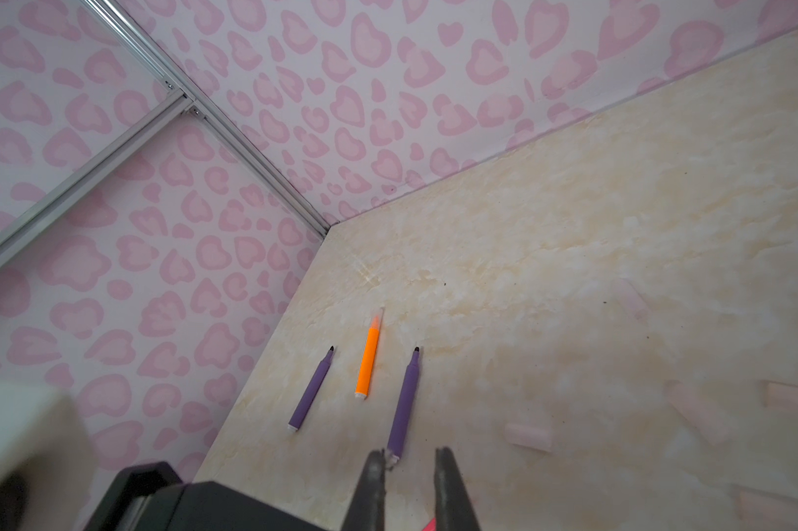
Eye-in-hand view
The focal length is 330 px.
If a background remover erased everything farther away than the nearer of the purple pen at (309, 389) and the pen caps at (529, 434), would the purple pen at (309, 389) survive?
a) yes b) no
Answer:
b
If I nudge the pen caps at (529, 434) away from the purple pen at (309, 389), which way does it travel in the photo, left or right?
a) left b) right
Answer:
b
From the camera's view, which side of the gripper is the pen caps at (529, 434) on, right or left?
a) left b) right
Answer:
b
